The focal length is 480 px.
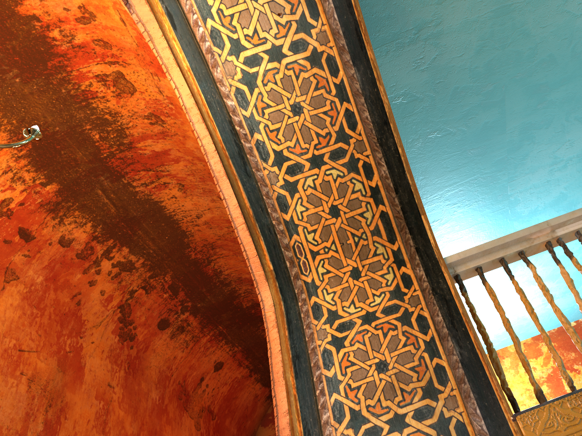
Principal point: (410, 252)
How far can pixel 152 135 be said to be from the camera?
420 centimetres

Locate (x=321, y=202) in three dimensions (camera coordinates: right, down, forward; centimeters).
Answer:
(-58, -34, 322)

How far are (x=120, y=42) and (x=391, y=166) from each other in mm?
2216

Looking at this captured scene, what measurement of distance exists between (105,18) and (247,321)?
3.94 metres

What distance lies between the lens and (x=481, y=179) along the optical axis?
465 cm

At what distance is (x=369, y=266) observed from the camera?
3.20 metres

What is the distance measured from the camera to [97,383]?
4.40 m

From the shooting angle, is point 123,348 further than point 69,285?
Yes

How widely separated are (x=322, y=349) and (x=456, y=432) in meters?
0.95

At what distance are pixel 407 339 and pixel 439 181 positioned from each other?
2068mm

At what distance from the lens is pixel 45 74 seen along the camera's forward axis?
3.65 metres

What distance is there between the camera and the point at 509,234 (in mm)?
3201

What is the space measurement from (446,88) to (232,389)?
199 inches

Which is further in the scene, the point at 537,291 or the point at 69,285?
the point at 537,291

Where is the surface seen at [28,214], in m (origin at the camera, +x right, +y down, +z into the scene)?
(-3.10, -0.31, 3.95)

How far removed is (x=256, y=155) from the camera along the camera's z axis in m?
3.13

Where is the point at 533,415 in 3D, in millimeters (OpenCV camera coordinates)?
(644, 812, 2416)

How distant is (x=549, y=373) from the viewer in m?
7.06

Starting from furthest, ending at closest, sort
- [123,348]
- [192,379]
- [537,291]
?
[537,291] > [192,379] > [123,348]

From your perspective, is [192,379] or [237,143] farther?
[192,379]

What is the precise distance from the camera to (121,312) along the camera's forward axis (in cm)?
488

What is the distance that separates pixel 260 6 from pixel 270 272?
1620mm

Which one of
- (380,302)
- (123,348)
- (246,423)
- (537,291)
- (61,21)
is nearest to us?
(380,302)
